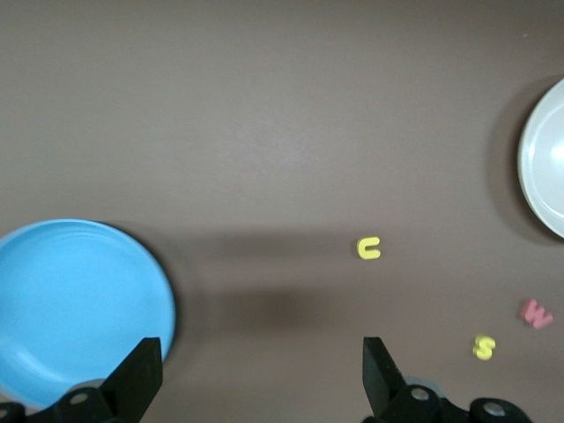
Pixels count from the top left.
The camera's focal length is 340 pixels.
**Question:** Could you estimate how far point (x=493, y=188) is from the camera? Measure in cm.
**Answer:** Roughly 38.9 centimetres from the viewpoint.

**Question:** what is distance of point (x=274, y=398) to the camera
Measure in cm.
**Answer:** I'd estimate 38.7 centimetres.

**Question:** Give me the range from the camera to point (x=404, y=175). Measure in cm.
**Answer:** I'd say 38.0 centimetres.

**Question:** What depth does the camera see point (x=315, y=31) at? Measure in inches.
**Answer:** Its depth is about 14.3 inches.

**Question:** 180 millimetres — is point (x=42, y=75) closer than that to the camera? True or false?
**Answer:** false

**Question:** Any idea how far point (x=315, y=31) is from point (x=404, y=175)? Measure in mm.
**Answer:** Roughly 183 millimetres.

